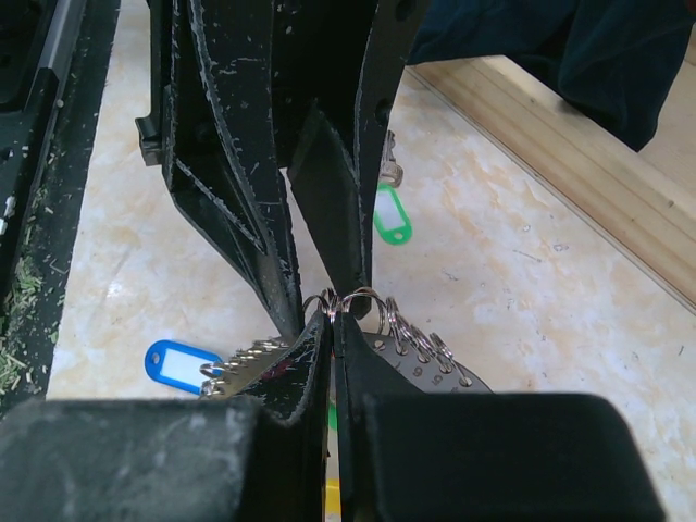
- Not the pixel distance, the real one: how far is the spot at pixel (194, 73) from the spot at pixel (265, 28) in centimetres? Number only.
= 2.4
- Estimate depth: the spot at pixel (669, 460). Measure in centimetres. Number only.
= 22.4
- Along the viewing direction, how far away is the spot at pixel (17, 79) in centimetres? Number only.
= 30.6
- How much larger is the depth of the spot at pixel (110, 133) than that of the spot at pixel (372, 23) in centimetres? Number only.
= 17.2
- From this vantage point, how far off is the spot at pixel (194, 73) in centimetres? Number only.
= 11.3
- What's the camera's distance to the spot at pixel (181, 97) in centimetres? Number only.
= 11.9
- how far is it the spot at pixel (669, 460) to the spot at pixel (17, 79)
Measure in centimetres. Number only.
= 48.2
